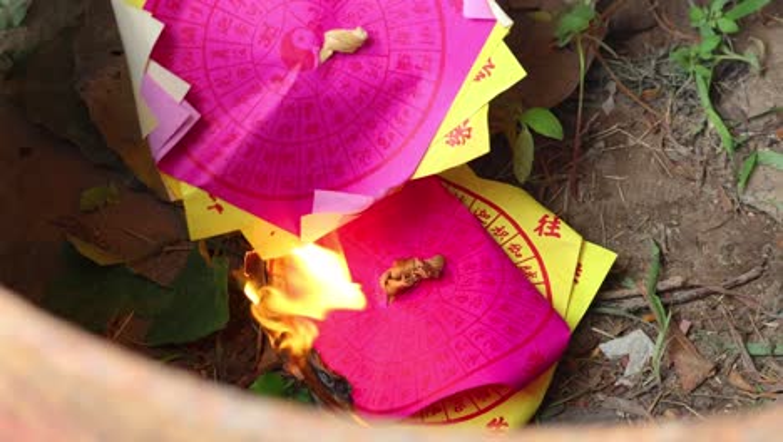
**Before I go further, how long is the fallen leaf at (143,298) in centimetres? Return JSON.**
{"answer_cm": 10.7}

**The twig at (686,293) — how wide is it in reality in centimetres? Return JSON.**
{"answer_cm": 0.7}

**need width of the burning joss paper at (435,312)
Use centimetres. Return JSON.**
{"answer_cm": 13.6}

